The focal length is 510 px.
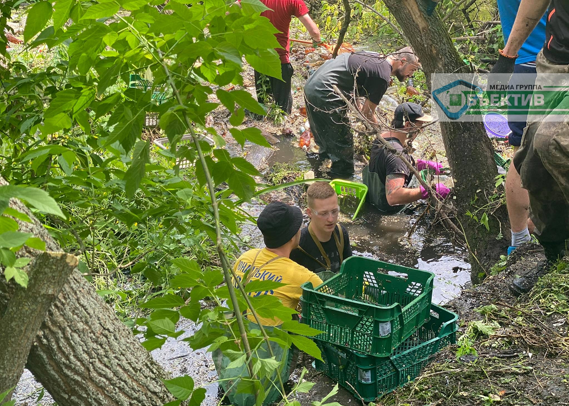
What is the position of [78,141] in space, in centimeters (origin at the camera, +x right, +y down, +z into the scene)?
(-81, -24, 202)

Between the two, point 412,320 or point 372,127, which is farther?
point 372,127

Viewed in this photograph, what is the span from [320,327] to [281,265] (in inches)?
18.3

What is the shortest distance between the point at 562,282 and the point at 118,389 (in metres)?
2.58

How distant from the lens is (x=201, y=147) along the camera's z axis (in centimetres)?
132

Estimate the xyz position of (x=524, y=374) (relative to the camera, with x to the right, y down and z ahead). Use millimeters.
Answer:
(1172, 834, 2506)

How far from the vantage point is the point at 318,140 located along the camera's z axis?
6535 mm

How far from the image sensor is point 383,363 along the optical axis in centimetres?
278

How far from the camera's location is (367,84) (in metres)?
5.92

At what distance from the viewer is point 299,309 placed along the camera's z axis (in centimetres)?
342

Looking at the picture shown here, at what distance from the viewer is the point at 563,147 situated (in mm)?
2545

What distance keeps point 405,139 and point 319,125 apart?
1.37 m

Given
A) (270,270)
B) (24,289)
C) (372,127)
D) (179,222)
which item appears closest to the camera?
(24,289)

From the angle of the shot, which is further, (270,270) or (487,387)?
(270,270)

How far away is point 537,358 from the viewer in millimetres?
2596

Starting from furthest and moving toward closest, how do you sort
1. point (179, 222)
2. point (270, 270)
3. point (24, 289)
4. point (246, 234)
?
point (246, 234), point (270, 270), point (179, 222), point (24, 289)

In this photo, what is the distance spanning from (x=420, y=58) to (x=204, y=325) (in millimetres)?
3291

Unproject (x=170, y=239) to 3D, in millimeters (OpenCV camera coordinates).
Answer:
(-848, 269, 3834)

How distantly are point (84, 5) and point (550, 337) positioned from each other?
8.67 feet

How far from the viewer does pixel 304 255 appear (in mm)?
3920

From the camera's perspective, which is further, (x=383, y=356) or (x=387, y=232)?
(x=387, y=232)

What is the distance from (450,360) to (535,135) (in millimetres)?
1278

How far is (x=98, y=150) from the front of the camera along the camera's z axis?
6.10ft
